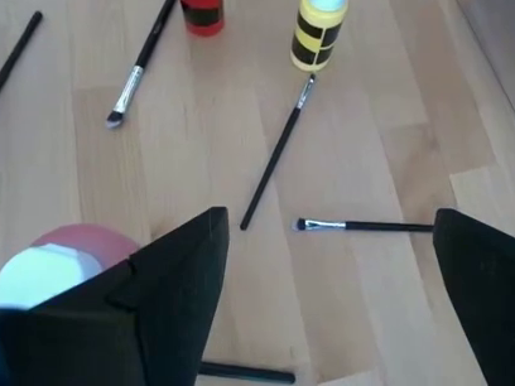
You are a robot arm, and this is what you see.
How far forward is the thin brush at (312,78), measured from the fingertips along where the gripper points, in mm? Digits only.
250

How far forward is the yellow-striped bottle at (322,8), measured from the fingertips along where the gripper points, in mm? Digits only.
196

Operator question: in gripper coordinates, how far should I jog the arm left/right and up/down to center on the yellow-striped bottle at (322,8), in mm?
6 to the right, 52 up

